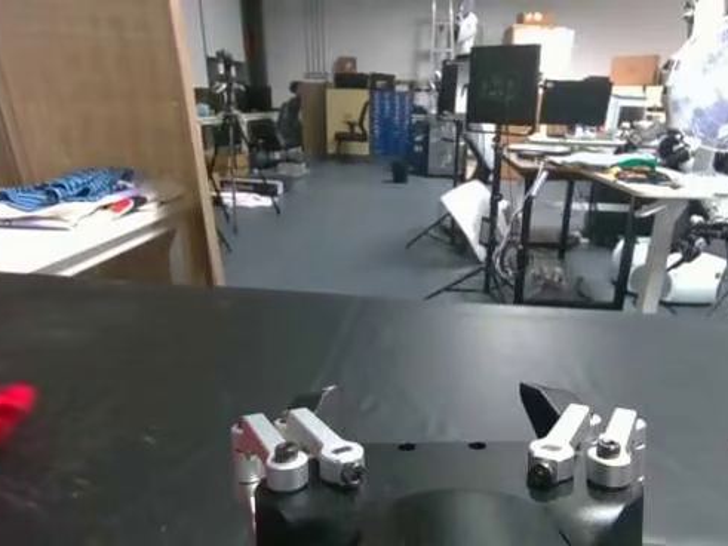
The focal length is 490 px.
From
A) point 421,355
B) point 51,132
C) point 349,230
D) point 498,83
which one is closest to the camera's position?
point 421,355

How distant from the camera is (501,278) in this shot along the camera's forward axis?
2.475 meters

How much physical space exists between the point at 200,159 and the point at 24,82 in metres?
0.709

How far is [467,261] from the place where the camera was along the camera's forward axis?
3.167 metres

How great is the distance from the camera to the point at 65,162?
1.482 meters

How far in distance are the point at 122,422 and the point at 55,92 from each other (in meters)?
1.340

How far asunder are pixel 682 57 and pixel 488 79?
0.886m

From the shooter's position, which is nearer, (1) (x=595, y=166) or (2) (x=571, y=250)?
(1) (x=595, y=166)

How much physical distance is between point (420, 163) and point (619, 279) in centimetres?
466.1

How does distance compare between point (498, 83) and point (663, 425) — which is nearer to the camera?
point (663, 425)

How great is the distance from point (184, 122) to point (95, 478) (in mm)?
867

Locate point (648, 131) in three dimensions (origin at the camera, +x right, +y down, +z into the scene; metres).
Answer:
(1.626, -0.810, 2.650)

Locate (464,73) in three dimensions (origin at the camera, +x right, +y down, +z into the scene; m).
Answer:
(0.582, -1.144, 2.770)

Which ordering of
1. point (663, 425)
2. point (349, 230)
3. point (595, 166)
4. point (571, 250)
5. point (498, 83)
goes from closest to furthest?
point (663, 425) → point (595, 166) → point (498, 83) → point (571, 250) → point (349, 230)

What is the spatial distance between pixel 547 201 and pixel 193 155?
3615mm

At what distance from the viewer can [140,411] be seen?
1.399 feet

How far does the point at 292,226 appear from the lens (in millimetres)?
4056

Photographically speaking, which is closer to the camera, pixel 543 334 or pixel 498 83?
pixel 543 334

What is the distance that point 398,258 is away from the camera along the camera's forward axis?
3.268 meters

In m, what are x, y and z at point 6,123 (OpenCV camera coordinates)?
(-0.977, -0.409, 1.430)

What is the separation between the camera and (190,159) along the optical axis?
1121 mm

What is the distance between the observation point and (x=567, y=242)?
3.283 m

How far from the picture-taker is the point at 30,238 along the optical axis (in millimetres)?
929
